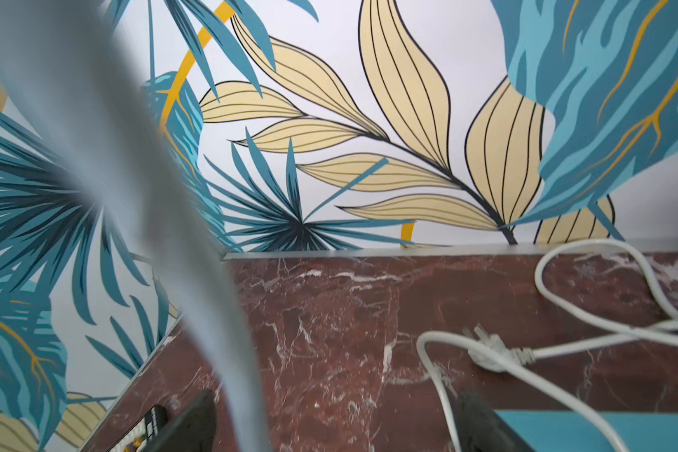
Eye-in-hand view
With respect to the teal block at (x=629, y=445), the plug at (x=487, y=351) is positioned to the left in the frame.
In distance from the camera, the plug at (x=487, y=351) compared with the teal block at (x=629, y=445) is farther.
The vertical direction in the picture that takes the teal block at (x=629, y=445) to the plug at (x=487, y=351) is up.
